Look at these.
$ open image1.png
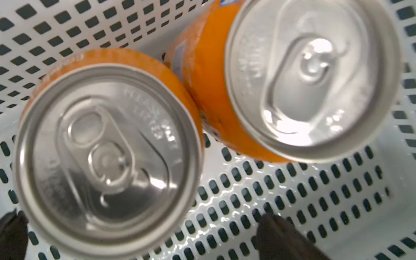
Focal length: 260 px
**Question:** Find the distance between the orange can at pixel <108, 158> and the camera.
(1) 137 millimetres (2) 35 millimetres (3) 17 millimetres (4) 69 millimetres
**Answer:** (4)

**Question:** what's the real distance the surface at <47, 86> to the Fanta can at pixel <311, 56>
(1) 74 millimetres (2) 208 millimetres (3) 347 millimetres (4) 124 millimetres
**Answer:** (1)

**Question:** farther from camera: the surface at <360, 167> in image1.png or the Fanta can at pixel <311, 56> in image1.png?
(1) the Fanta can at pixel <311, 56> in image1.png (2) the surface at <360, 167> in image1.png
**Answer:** (2)

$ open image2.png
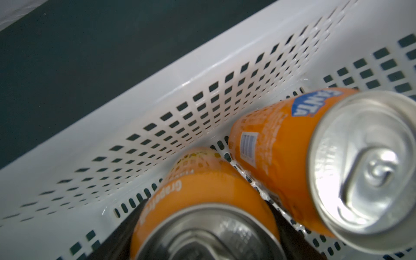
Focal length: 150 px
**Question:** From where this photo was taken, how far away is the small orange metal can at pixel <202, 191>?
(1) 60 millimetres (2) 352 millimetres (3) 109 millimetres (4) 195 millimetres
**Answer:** (1)

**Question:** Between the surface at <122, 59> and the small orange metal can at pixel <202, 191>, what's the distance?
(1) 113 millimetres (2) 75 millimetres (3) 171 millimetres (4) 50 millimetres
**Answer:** (3)

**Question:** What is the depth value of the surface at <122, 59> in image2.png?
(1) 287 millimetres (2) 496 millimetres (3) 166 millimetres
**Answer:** (3)

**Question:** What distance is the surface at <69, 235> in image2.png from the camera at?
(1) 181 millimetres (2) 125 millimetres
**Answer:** (2)

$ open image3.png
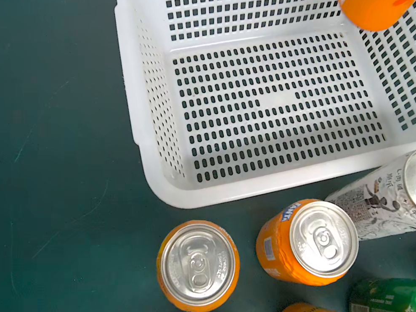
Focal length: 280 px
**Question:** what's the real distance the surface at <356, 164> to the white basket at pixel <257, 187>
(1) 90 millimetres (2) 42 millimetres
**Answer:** (1)

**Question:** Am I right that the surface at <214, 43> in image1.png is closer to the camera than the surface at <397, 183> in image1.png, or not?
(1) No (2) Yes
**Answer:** (2)

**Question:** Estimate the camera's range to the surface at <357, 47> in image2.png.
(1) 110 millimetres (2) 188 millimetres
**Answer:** (1)

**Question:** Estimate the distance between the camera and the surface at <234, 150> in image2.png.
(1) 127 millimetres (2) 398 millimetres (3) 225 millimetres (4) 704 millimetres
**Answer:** (1)

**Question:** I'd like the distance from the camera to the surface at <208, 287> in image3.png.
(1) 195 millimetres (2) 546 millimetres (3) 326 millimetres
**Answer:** (1)

